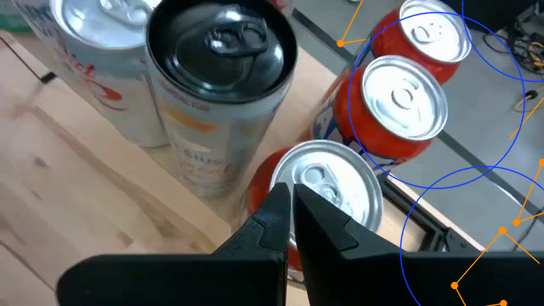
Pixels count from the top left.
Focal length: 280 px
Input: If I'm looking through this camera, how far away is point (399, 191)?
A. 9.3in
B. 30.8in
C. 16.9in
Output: C
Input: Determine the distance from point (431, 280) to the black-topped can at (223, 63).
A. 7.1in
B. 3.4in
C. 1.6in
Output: B
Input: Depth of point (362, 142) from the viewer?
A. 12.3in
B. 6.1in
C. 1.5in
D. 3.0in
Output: B
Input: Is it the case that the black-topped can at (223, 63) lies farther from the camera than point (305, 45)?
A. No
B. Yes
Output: A
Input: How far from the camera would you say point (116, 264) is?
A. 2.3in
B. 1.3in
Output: B
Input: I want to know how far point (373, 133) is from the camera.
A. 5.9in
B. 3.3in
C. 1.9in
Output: A
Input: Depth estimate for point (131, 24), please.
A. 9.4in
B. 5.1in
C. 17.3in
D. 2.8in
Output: B
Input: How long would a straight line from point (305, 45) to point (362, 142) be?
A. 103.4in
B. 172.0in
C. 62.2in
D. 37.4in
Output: C
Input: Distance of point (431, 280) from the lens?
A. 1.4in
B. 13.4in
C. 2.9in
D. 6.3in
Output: A
